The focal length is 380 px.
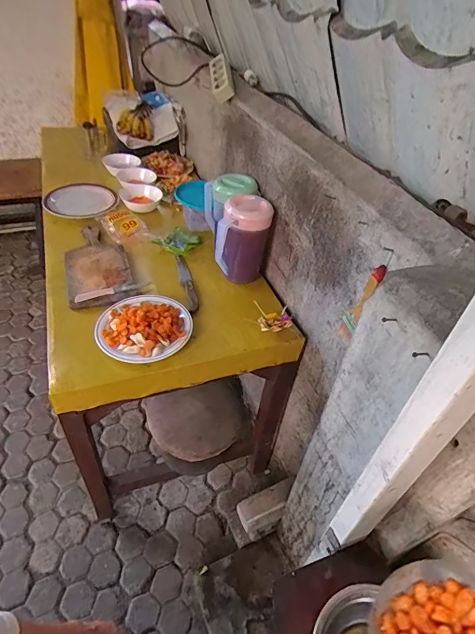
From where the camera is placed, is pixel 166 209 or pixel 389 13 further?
pixel 166 209

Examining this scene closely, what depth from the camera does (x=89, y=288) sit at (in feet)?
3.258

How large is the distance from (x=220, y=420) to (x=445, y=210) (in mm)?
772

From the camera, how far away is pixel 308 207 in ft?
2.867

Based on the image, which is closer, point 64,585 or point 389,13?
point 389,13

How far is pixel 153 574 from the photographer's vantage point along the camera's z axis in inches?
48.15

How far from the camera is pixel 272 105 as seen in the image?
3.244 feet

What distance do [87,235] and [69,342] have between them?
43.0 centimetres

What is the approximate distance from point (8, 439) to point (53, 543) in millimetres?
453

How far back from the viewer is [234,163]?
48.48 inches

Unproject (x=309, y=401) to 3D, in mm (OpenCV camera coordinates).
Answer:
(204, 239, 1075)

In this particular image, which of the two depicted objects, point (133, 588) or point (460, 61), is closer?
point (460, 61)

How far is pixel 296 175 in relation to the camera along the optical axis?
89.4cm

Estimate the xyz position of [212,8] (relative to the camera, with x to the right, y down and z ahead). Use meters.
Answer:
(-0.078, -0.980, 1.208)

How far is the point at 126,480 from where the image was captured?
1206 mm

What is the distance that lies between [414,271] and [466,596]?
40.1cm

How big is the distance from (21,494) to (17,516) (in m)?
0.070

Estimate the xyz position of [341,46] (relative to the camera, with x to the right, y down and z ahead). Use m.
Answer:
(0.187, -0.487, 0.685)

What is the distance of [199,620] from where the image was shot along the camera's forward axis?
1136 millimetres

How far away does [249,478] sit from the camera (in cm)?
147.7

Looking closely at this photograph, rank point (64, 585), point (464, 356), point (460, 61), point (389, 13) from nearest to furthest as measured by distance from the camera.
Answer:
1. point (464, 356)
2. point (460, 61)
3. point (389, 13)
4. point (64, 585)

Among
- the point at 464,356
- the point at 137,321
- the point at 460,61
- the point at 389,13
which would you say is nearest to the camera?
the point at 464,356

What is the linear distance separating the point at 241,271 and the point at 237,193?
0.221 meters
